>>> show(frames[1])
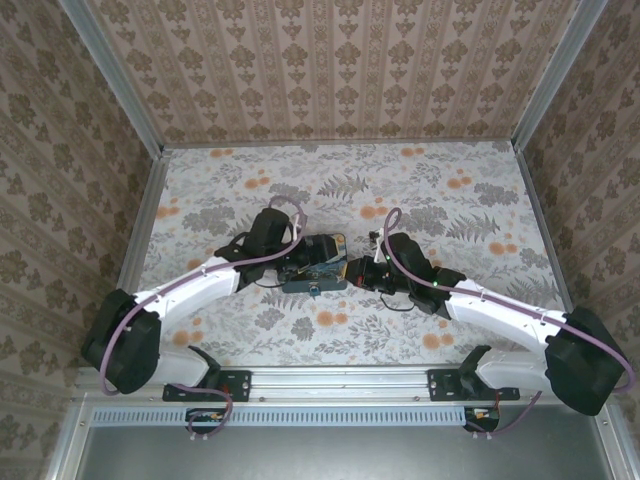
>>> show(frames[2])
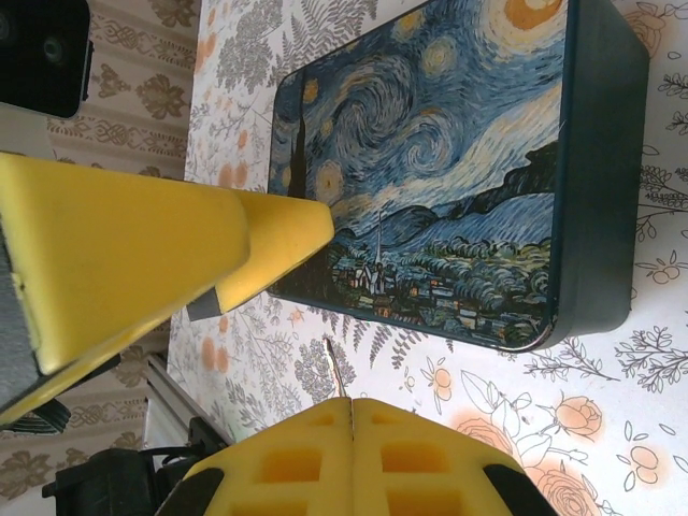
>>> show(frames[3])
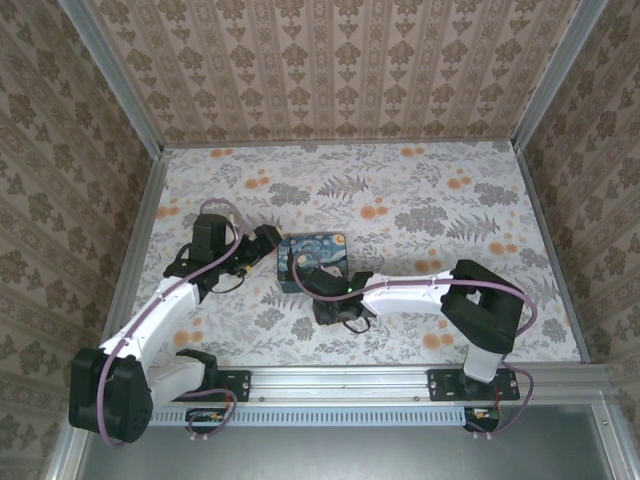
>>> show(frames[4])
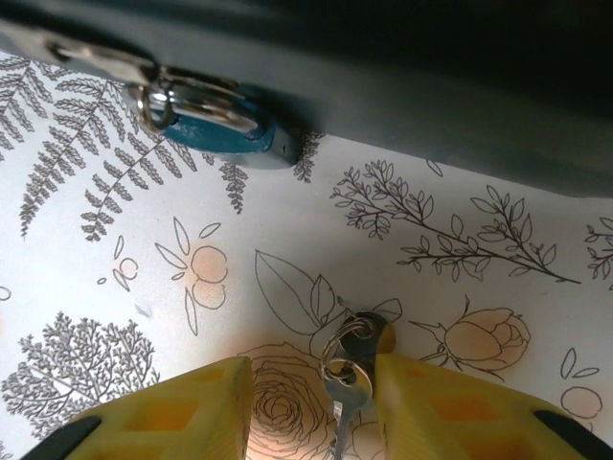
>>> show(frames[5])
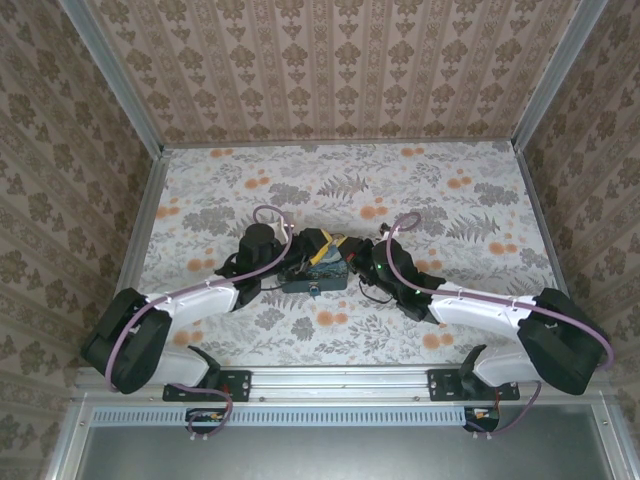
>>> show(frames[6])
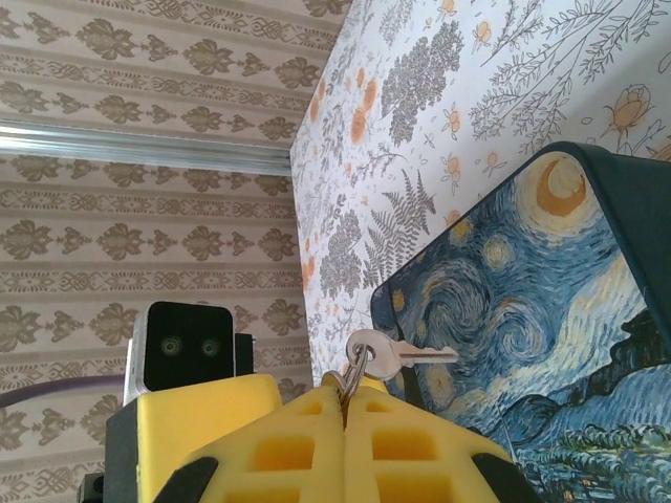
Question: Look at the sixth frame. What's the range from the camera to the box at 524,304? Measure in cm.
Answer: 15.5

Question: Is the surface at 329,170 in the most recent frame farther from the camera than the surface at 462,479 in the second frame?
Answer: Yes

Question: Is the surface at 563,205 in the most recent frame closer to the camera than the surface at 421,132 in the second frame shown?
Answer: Yes

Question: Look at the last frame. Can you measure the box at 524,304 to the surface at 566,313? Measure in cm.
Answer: 1.8

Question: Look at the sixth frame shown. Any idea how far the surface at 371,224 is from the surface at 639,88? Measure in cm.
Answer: 28.4

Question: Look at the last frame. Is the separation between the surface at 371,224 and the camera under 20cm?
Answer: No

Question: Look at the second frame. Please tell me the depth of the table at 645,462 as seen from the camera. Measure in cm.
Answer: 16.2

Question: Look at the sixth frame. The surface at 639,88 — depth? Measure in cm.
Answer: 18.8

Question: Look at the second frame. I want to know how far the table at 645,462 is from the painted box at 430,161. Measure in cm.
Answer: 14.4

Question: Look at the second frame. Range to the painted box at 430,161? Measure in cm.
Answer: 15.7

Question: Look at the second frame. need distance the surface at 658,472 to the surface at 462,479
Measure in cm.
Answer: 15.1

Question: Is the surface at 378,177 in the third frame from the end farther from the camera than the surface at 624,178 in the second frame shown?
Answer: No

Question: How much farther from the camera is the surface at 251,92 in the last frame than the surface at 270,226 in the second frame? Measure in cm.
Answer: 51.6

